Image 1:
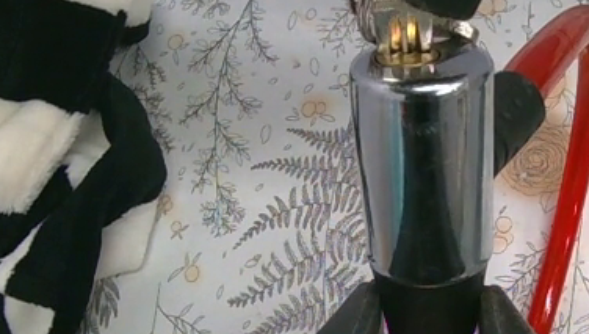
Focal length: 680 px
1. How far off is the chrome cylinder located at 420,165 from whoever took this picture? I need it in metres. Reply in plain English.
The chrome cylinder located at 420,165 is at a depth of 0.111 metres.
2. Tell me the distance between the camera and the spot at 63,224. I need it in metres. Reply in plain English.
Looking through the camera, the spot at 63,224 is about 0.347 metres away.
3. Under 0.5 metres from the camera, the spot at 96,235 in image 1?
Yes
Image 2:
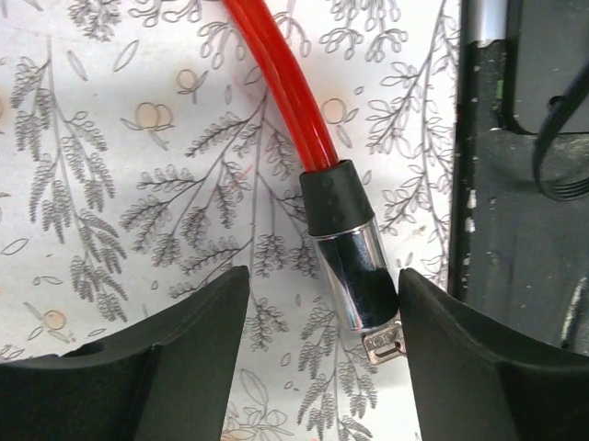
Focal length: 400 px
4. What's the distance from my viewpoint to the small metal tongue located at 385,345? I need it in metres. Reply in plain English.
Looking through the camera, the small metal tongue located at 385,345 is about 0.155 metres away.
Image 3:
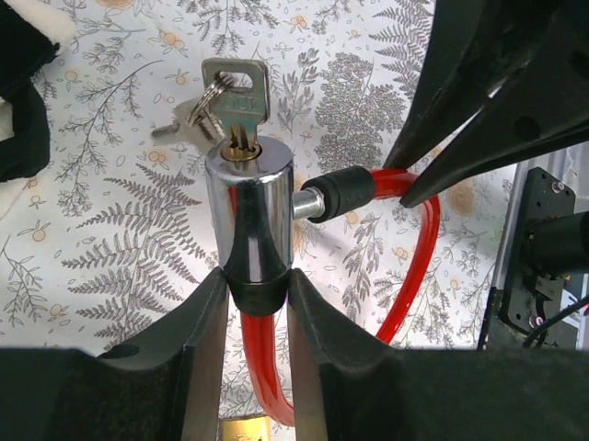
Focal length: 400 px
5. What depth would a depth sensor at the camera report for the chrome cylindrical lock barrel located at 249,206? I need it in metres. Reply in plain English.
The camera is separated from the chrome cylindrical lock barrel located at 249,206 by 0.112 metres.
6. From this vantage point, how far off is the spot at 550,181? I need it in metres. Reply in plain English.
The spot at 550,181 appears at a camera distance of 0.496 metres.
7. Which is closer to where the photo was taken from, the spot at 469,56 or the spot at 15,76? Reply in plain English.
Of the spot at 469,56 and the spot at 15,76, the lower depth value goes to the spot at 469,56.
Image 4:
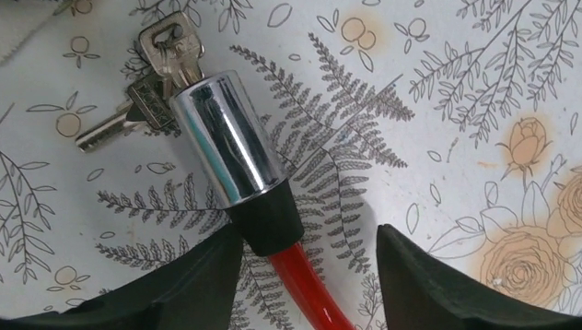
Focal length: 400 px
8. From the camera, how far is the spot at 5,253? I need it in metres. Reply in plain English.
The estimated depth of the spot at 5,253 from the camera is 0.147 metres.
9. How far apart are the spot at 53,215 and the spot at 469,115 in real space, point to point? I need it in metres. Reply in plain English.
Measured point to point, the spot at 53,215 and the spot at 469,115 are 0.159 metres apart.
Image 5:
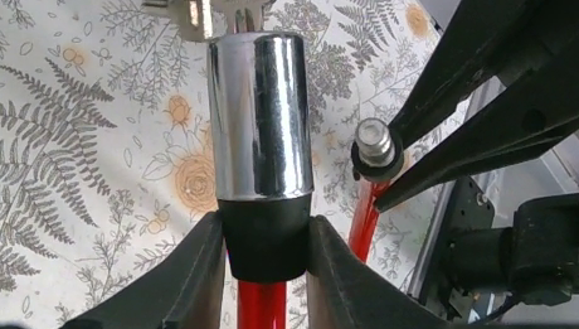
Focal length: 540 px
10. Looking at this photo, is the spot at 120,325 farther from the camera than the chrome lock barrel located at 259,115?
No
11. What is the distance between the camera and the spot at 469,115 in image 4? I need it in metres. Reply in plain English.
The estimated depth of the spot at 469,115 in image 4 from the camera is 0.151 metres.
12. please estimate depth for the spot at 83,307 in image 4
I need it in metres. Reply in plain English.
Along the camera's viewing axis, the spot at 83,307 in image 4 is 0.077 metres out.
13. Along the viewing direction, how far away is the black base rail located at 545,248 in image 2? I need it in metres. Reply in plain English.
Looking through the camera, the black base rail located at 545,248 in image 2 is about 0.148 metres away.
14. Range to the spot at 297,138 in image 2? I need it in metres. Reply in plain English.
The z-distance from the camera to the spot at 297,138 in image 2 is 0.136 metres.
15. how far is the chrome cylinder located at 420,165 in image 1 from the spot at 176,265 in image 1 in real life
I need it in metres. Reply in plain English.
The real-world distance between the spot at 176,265 in image 1 and the chrome cylinder located at 420,165 in image 1 is approximately 0.279 metres.
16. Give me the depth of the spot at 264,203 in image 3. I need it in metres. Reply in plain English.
In camera coordinates, the spot at 264,203 in image 3 has a depth of 0.113 metres.
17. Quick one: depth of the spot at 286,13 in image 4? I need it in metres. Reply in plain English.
The estimated depth of the spot at 286,13 in image 4 from the camera is 0.142 metres.
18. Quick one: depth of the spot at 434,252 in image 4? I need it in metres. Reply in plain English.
In camera coordinates, the spot at 434,252 in image 4 has a depth of 0.158 metres.
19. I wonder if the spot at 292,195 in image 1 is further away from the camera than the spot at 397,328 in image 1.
Yes
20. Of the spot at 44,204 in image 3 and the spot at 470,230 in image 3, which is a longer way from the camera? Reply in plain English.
Of the spot at 44,204 in image 3 and the spot at 470,230 in image 3, the one sitting further away is the spot at 470,230 in image 3.
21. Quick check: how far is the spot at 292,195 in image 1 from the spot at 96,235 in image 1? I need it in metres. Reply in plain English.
The distance from the spot at 292,195 in image 1 to the spot at 96,235 in image 1 is 0.095 metres.
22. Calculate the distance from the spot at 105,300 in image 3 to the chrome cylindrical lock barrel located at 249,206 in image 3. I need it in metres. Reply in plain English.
The segment joining the spot at 105,300 in image 3 and the chrome cylindrical lock barrel located at 249,206 in image 3 has a length of 0.220 metres.
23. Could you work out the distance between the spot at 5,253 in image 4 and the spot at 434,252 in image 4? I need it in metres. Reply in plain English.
The 3D distance between the spot at 5,253 in image 4 and the spot at 434,252 in image 4 comes to 0.163 metres.
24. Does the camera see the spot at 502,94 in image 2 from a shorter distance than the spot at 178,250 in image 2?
Yes
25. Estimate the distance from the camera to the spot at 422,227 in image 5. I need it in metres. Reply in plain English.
The distance from the camera to the spot at 422,227 in image 5 is 0.557 metres.
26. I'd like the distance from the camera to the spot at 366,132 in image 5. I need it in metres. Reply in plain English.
The camera sees the spot at 366,132 in image 5 at a depth of 0.220 metres.
